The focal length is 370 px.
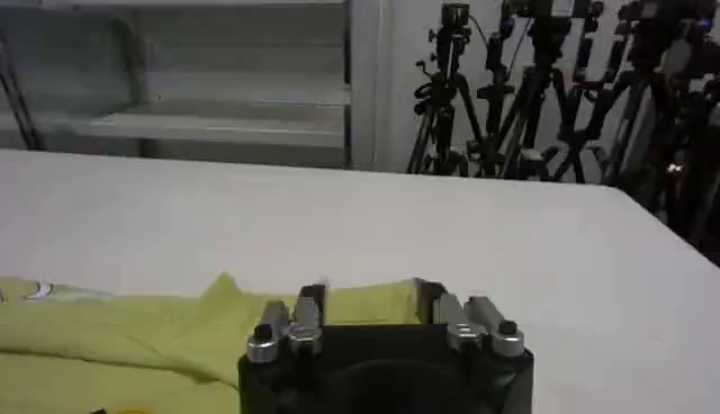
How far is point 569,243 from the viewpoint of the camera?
0.407 metres

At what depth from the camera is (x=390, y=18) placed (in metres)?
1.374

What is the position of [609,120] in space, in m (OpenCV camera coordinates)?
(0.893, -0.340, 1.347)

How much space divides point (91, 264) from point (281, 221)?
19.4 centimetres

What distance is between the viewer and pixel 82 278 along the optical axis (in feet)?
1.128

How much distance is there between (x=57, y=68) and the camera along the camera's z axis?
112.6cm

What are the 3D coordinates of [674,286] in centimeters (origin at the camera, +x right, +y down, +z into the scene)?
(28.7, 6.7, 34.1)

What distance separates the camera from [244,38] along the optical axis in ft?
4.338

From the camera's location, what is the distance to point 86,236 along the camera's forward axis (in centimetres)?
41.3

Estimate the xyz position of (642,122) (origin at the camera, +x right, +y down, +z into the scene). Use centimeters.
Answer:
(80.1, -26.5, 106.0)

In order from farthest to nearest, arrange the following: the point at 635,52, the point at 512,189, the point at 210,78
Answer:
the point at 210,78
the point at 635,52
the point at 512,189

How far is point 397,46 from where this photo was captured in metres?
1.403

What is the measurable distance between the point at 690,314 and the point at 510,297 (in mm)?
145

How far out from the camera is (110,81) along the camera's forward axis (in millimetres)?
1321

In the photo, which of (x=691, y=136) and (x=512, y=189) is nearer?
(x=512, y=189)

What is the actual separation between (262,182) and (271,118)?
0.712 metres

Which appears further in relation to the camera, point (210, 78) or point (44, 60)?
point (210, 78)

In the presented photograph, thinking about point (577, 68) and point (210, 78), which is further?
point (210, 78)

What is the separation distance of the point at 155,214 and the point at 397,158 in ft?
3.899

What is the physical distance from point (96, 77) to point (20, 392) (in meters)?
1.373

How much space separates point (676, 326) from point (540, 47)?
942 millimetres

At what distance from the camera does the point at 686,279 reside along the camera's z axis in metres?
0.350

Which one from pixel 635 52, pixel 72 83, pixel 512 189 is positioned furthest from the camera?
pixel 72 83
